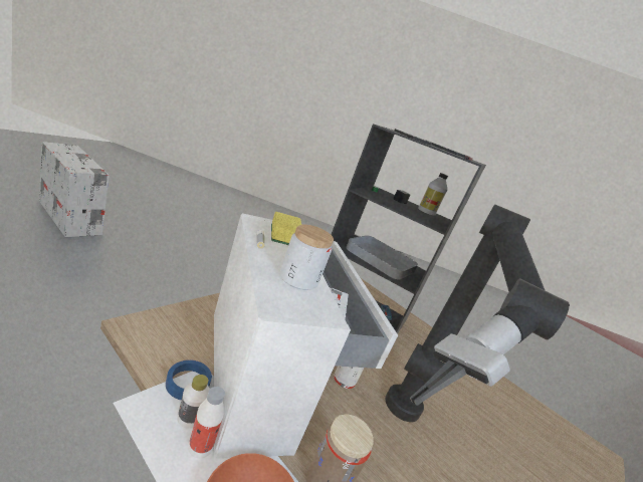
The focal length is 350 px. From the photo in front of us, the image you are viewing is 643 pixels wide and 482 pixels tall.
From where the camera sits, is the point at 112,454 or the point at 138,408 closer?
the point at 138,408

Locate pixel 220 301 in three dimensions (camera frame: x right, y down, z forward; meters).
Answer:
(-0.283, 0.171, 0.997)

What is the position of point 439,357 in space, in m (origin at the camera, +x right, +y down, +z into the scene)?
(0.207, 0.205, 0.623)

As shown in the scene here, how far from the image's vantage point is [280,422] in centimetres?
69.1

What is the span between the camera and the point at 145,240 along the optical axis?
2.638 metres

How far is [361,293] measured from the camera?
83.7cm

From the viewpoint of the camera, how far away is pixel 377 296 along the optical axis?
1.535 m

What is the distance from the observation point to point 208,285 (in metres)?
2.390

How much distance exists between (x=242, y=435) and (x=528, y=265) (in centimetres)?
64.7

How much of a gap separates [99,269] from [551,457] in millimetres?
2354

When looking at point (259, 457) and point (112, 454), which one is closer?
point (259, 457)

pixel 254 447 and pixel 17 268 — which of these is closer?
pixel 254 447

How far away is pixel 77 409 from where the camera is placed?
1.373 metres

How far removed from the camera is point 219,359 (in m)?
0.835

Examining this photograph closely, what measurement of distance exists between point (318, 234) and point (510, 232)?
43.7 cm

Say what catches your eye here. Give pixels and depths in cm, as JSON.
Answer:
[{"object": "jar", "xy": [342, 451], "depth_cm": 63.4}, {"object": "tray", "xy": [384, 254], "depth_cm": 136.5}, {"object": "sponge", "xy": [283, 227], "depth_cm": 85.6}]

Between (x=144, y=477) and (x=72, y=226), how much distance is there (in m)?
1.763

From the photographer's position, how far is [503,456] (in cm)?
94.4
